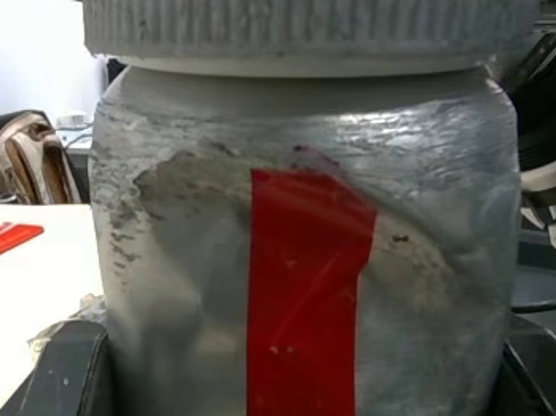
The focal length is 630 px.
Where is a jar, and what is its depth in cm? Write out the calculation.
Location: (305, 367)
Endpoints: (105, 296), (509, 296)
Span in the image = 509 - 105 = 404 px
Real span ≈ 4.5 cm
Depth = focal length * real span / span in the image = 630 * 4.5 / 404 = 7.0 cm
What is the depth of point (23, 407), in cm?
7.0
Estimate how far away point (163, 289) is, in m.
0.068
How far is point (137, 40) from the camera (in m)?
0.062
